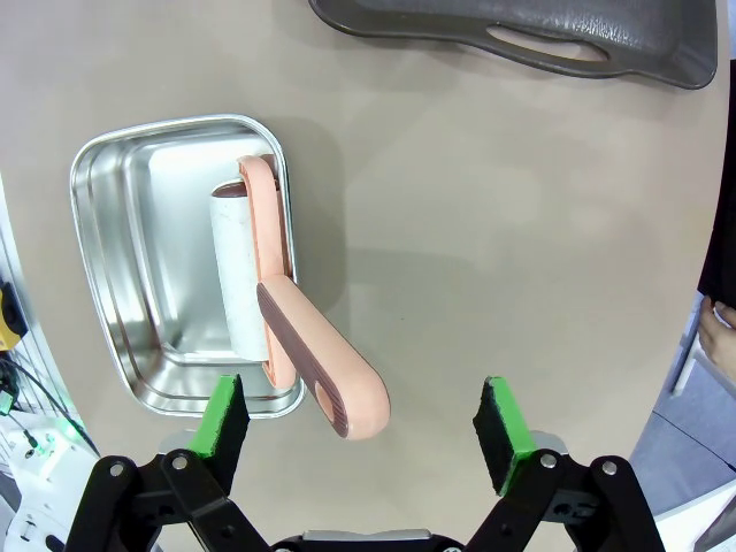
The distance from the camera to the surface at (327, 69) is 22.4 centimetres.
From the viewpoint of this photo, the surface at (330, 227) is 26.5 centimetres away.
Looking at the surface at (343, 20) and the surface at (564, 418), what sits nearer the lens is the surface at (343, 20).
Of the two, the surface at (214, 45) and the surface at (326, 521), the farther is the surface at (326, 521).
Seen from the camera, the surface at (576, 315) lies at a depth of 30.6 centimetres.
